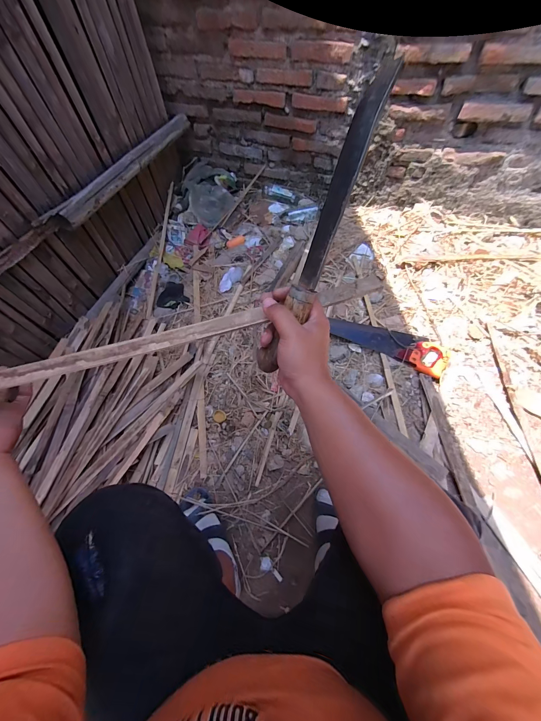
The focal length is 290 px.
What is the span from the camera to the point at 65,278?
0.898 metres

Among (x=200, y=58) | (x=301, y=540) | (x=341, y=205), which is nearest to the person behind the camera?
(x=341, y=205)

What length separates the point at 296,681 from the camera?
29.4 centimetres

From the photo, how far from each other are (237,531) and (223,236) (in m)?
1.089

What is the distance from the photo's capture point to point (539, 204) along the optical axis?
1.145m

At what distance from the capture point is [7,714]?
0.219 meters

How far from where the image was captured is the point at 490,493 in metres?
0.748

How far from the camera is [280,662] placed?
313mm

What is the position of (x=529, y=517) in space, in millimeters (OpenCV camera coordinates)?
(651, 393, 720)

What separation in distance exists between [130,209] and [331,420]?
1152 millimetres

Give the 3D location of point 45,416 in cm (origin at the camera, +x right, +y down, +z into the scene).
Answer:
(-62.7, 15.5, 79.9)

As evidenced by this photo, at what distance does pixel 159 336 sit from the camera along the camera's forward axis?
1.203 feet

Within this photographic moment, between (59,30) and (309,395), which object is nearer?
(309,395)

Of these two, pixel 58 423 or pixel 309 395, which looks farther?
pixel 58 423

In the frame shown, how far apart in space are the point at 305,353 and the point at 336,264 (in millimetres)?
896

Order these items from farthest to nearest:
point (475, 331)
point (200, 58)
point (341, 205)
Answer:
1. point (200, 58)
2. point (475, 331)
3. point (341, 205)

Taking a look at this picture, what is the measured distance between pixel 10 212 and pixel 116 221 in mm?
343

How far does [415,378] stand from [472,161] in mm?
885

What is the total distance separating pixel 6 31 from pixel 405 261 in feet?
4.086

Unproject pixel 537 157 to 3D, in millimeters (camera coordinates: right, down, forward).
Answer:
(960, -731, 1031)

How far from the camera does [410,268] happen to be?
1072mm

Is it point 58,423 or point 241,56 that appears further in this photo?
point 241,56

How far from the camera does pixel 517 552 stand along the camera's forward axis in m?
0.682
